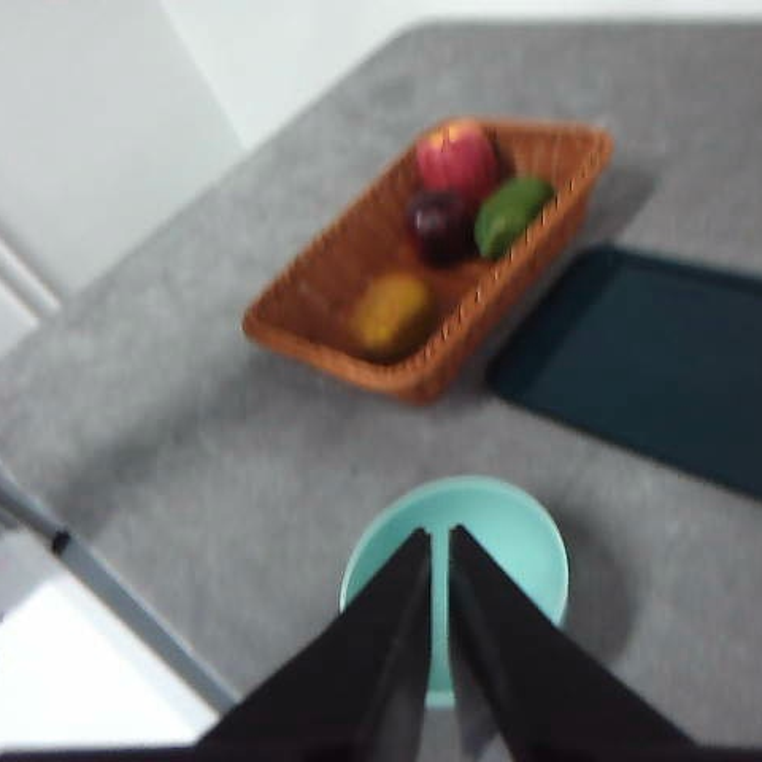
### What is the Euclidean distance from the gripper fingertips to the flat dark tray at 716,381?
I estimate 37.4 centimeters.

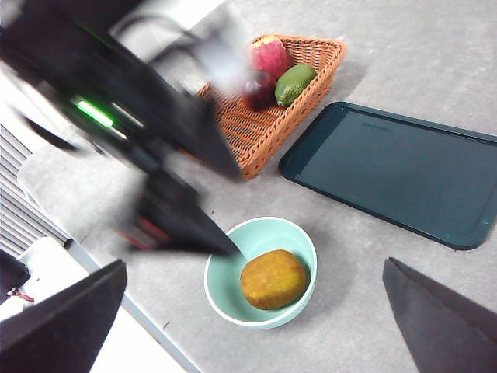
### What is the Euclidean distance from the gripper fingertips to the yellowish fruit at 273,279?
I estimate 24.4 centimeters.

